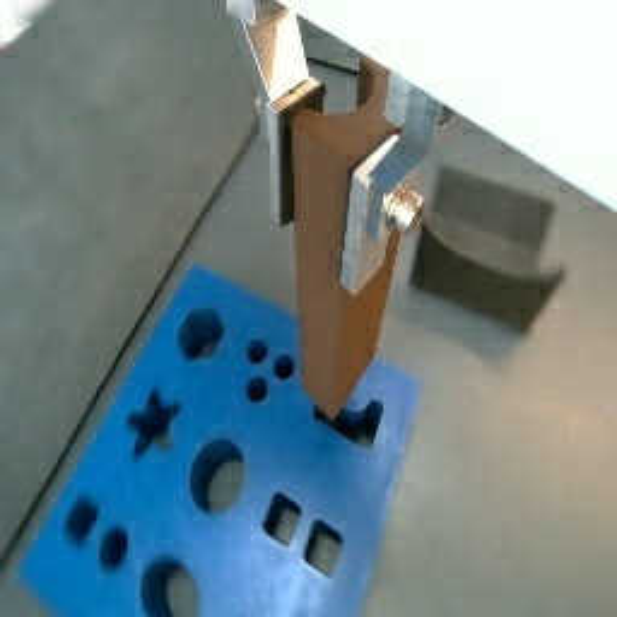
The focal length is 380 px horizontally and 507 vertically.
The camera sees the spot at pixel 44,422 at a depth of 34.1 cm.
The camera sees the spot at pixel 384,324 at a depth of 38.2 cm.
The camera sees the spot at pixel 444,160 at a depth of 46.5 cm.
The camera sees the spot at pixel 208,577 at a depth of 26.0 cm.
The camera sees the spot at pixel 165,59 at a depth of 42.2 cm.
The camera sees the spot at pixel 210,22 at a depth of 45.9 cm.
